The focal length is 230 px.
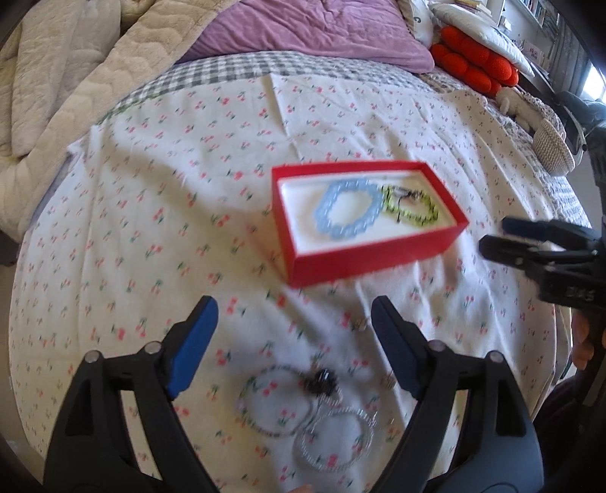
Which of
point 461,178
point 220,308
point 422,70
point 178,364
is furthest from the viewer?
point 422,70

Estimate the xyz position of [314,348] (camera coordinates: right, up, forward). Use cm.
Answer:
(1.7, -8.8, 17.3)

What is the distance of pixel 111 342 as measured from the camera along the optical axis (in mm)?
152

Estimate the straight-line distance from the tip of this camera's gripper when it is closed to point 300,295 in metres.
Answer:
0.064

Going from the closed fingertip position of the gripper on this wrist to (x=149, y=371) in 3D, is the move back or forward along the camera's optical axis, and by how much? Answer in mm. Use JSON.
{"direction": "back", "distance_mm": 74}

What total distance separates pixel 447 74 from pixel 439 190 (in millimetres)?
781

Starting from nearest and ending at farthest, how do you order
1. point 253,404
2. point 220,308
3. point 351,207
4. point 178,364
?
point 178,364
point 253,404
point 220,308
point 351,207

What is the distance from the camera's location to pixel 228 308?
0.588ft

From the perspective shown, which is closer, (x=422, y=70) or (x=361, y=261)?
(x=361, y=261)

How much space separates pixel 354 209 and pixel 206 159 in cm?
18.3

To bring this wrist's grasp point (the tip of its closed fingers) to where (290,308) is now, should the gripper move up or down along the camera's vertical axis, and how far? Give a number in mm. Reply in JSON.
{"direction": "down", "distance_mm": 23}

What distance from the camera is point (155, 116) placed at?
278 millimetres

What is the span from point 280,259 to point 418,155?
260mm

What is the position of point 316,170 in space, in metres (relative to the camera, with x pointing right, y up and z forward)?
(0.022, 0.063, 0.208)

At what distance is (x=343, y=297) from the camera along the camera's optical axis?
0.194m

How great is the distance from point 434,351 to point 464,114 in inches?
23.67

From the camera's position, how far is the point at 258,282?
192mm

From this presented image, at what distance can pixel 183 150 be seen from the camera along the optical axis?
0.259 m

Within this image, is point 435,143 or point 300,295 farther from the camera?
point 435,143

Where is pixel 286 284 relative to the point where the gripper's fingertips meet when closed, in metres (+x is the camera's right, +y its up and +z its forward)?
(-0.005, -0.003, 0.060)

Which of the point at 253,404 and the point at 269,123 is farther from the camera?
the point at 269,123

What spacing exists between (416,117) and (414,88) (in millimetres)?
125

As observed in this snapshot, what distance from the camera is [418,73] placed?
0.538 meters

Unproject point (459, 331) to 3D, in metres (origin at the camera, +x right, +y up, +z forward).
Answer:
(0.171, -0.095, 0.180)

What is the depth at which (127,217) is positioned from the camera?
0.215 m

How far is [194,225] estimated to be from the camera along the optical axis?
211mm

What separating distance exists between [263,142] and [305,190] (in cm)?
12.0
